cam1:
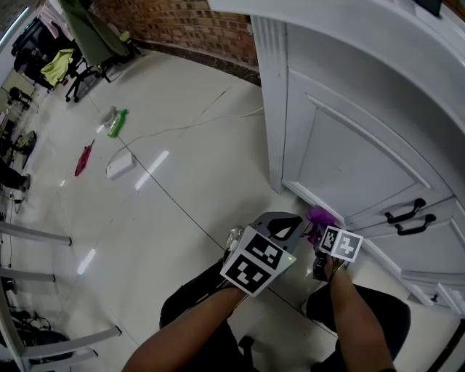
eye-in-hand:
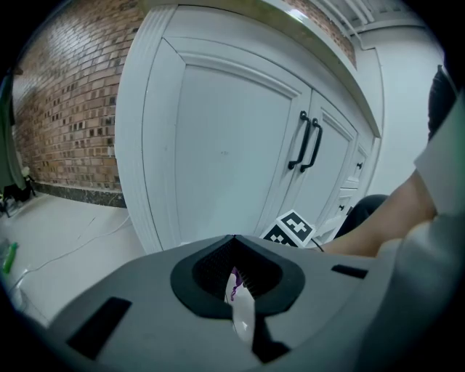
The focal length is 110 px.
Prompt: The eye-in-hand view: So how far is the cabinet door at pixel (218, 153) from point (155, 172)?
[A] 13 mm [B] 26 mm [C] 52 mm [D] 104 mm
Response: D

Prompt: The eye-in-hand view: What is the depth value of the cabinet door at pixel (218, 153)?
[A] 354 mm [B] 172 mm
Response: B

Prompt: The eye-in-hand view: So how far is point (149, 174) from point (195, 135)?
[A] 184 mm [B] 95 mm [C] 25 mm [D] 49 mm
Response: B

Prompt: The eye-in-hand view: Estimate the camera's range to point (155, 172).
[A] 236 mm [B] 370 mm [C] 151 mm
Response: C

